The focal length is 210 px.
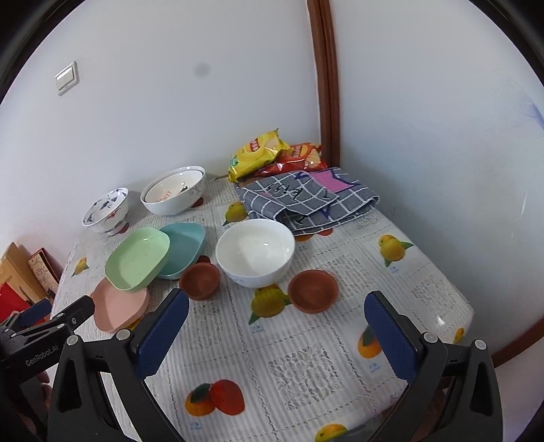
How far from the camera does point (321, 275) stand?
0.992ft

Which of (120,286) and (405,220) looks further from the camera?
(405,220)

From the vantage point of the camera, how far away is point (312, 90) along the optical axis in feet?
1.93

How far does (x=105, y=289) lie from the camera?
1.054ft

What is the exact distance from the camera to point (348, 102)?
0.54m

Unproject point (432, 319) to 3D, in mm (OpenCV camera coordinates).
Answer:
(242, 135, 237)

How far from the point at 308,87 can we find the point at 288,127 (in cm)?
16.2

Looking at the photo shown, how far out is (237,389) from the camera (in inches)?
8.24

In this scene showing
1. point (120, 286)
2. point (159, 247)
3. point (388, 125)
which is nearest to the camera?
point (120, 286)

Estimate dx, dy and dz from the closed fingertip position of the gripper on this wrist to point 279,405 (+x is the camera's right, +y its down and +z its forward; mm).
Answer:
(3, 176, 62)

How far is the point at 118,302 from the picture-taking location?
310 mm

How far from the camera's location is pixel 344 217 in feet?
1.32

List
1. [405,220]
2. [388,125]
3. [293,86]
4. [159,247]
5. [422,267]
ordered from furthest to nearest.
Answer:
[293,86] > [405,220] > [388,125] > [159,247] > [422,267]

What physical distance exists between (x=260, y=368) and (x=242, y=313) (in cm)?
9.1

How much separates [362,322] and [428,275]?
15.9cm

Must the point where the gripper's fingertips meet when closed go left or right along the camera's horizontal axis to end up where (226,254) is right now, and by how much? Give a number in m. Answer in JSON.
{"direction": "left", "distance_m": 0.081}

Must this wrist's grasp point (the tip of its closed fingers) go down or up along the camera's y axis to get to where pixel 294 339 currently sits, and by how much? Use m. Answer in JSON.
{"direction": "down", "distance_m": 0.110}

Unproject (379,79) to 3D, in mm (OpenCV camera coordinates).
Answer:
(267, -395, 386)

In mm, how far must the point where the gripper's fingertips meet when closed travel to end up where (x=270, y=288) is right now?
206

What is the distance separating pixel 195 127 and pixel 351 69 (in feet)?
1.66

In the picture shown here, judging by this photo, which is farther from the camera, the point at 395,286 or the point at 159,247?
the point at 159,247

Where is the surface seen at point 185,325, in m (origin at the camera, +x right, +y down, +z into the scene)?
(-0.143, 0.147, 0.283)

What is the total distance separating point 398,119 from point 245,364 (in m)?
0.59

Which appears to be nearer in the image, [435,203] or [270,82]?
[435,203]

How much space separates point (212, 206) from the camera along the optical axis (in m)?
0.52

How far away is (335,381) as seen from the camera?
0.680ft

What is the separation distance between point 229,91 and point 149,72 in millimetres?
261
